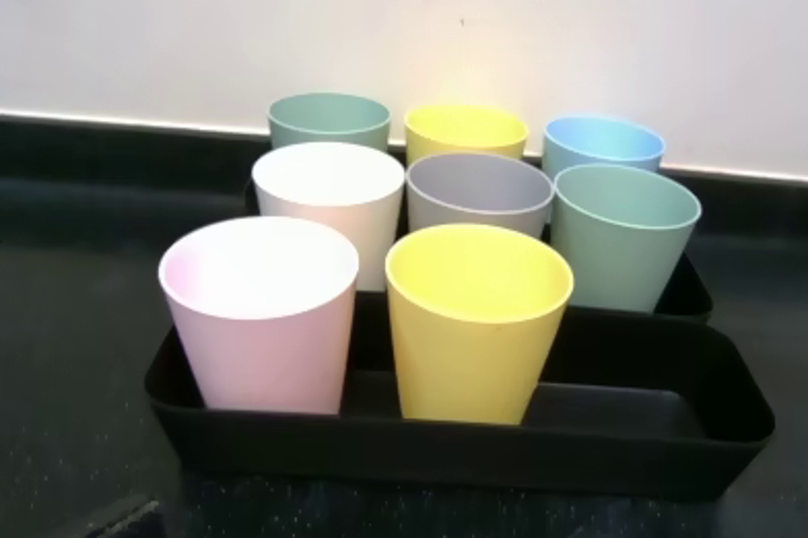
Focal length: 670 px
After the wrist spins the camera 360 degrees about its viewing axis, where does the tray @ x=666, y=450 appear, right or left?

Right

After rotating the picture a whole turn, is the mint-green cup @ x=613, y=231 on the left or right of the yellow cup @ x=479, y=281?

Right

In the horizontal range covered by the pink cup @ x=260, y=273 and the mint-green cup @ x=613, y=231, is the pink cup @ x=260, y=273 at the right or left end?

Left

